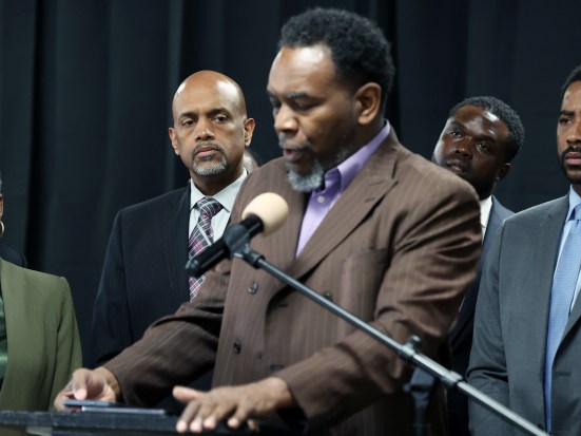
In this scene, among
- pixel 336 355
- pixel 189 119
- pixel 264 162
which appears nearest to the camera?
pixel 336 355

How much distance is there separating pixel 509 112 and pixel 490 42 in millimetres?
602

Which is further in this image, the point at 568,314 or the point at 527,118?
the point at 527,118

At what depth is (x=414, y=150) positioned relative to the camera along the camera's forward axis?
30.6ft

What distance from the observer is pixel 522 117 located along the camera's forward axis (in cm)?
903

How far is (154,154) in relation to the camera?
980 cm

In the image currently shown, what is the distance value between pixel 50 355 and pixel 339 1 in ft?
8.34

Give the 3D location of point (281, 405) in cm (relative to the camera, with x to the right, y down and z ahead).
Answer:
(-2, 35, 428)

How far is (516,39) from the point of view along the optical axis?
9.11m

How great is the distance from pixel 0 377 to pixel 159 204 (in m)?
0.84

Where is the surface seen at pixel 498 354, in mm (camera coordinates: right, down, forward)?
(598, 392, 6698)

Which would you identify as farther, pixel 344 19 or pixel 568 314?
pixel 568 314

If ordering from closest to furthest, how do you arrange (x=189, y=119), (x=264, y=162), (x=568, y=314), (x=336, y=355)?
(x=336, y=355) → (x=568, y=314) → (x=189, y=119) → (x=264, y=162)

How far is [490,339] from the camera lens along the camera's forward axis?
6.74m

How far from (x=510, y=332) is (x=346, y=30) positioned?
6.14 ft

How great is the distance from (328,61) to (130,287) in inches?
111

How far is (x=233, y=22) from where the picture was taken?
32.1ft

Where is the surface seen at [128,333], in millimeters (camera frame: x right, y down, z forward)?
(-527, 373, 7558)

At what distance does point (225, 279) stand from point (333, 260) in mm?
557

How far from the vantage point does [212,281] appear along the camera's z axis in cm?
533

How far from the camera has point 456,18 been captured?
941cm

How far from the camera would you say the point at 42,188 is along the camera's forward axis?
32.5ft
